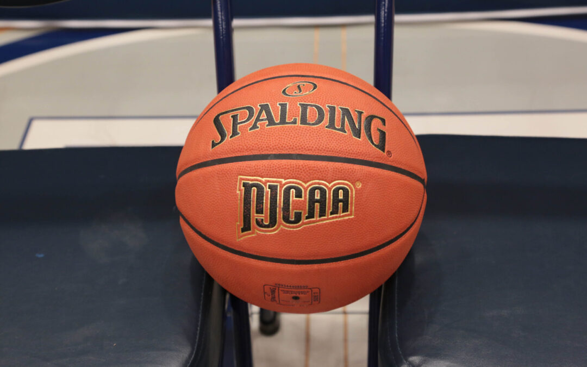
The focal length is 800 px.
depth from camera for the orange basketball at (300, 188)
I need it in m.
=> 0.735
Is it the spot at pixel (13, 159) or the spot at pixel (218, 195) that's farther from the camera?
=> spot at pixel (13, 159)
Which is more close to camera, the spot at pixel (314, 157) or the spot at pixel (166, 184)?
=> spot at pixel (314, 157)
